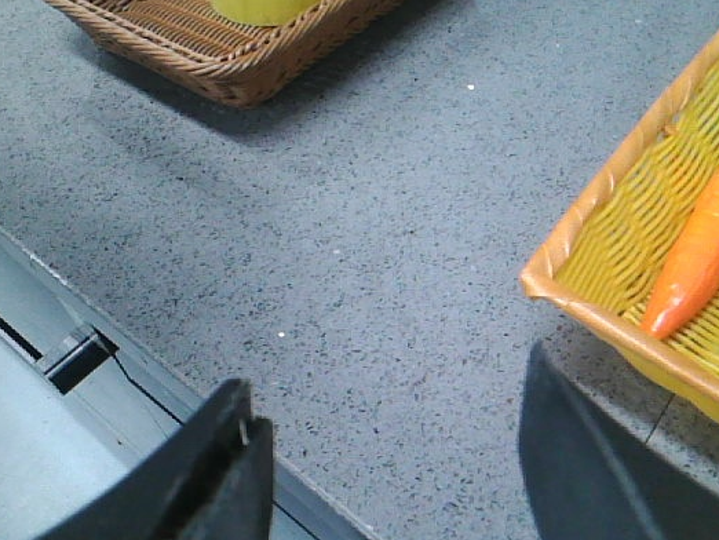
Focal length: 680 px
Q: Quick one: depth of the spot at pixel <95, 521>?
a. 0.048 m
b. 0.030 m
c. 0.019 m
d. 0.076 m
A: d.
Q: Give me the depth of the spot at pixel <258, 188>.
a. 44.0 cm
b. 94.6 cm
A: a.
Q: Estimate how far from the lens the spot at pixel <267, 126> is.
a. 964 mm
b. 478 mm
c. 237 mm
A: b.
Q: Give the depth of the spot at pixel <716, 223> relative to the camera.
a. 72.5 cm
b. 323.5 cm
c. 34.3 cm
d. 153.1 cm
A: c.
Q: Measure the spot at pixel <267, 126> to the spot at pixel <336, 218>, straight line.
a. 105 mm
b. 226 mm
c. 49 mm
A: a.
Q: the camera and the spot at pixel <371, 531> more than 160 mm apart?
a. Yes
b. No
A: a.
